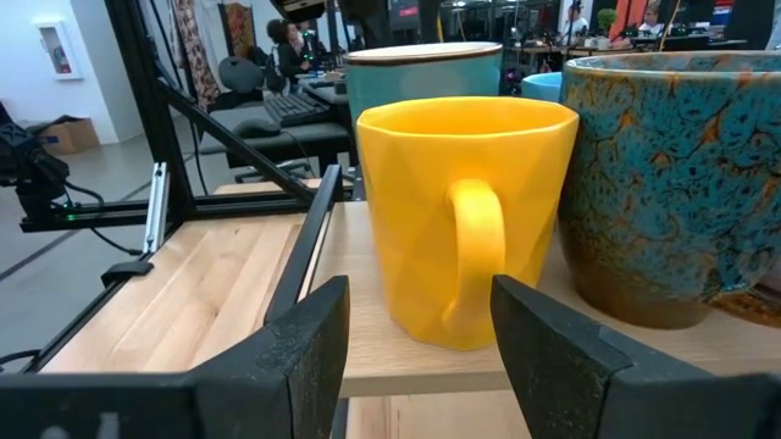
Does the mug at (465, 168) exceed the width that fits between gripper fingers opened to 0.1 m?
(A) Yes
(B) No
B
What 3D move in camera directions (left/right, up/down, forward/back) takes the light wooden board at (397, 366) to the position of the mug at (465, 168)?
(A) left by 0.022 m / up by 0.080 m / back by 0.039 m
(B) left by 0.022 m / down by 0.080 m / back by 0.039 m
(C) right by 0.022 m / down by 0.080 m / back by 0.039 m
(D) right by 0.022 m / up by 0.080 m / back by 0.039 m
D
